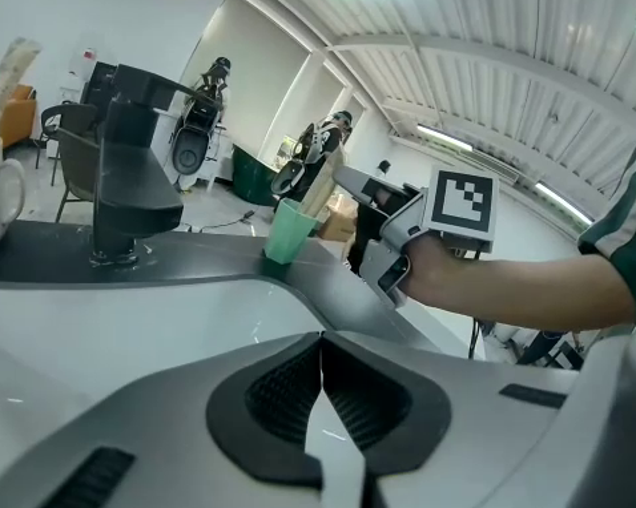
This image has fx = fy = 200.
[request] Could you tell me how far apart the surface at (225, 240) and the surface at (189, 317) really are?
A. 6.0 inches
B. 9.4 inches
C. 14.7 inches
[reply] A.
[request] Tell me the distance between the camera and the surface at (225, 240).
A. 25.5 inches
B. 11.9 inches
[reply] B.
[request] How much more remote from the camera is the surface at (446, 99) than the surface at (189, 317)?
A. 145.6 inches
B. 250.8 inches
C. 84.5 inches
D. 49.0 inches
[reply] C.
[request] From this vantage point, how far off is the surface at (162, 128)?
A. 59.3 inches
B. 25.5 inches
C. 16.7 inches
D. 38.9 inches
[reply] A.
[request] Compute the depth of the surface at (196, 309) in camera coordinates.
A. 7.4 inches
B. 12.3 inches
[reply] A.
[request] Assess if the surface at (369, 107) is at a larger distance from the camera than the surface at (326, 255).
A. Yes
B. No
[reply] A.
